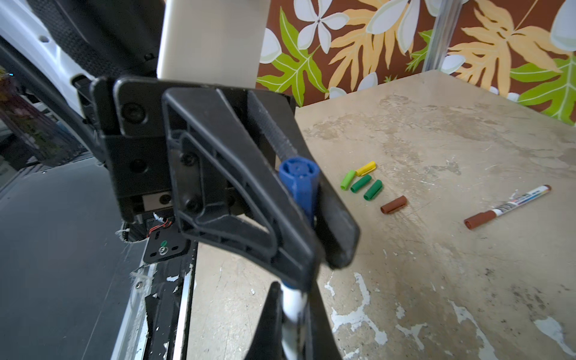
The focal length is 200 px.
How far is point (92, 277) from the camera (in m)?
0.325
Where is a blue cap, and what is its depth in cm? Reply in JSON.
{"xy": [298, 173], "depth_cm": 6.4}
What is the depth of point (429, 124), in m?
0.447
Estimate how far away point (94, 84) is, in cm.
7.6
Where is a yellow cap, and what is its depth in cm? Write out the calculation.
Pixel: (370, 165)
Edges: (356, 174), (375, 164)
Size in pixels = √((375 − 356)² + (174 − 164)²) = 21 px
True size ≈ 4.2 cm
Distance = focal length × true size / size in pixels = 200 × 4.2 / 21 = 40.0 cm
